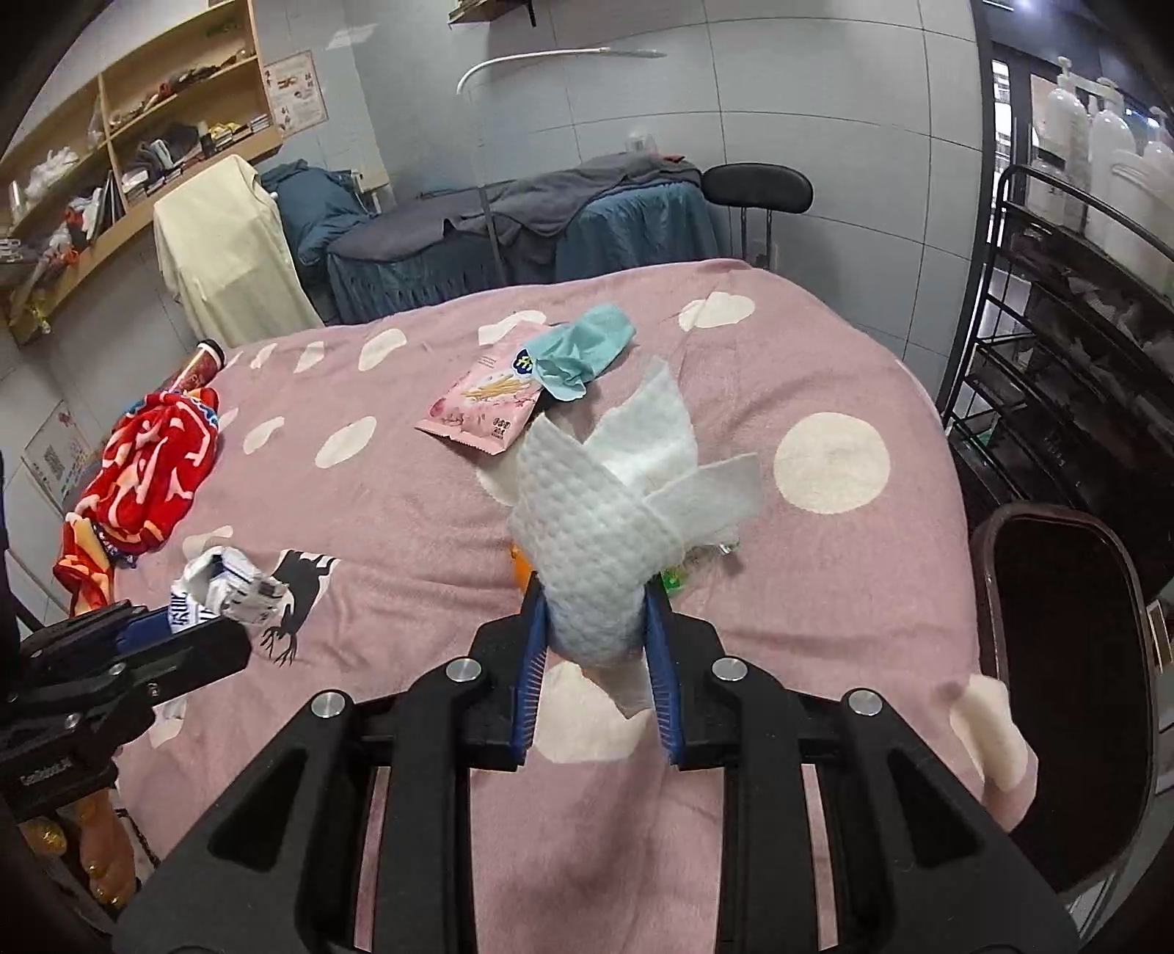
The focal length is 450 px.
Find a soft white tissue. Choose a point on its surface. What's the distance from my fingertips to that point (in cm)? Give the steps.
Where the fingertips would meet: at (598, 599), depth: about 12.9 cm
Soft white tissue: at (613, 508), depth: about 10.1 cm
Forward = object depth - fingertip depth = 10.1 - 12.9 = -2.8 cm
Right of the fingertips: about 0.3 cm
Down from the fingertips: about -2.9 cm
Distance = sqrt(forward^2 + right^2 + down^2) = sqrt((-2.8)^2 + 0.3^2 + (-2.9)^2) = 4.0 cm
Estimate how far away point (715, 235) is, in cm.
116.3
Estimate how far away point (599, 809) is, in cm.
13.1
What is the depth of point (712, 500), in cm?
10.7
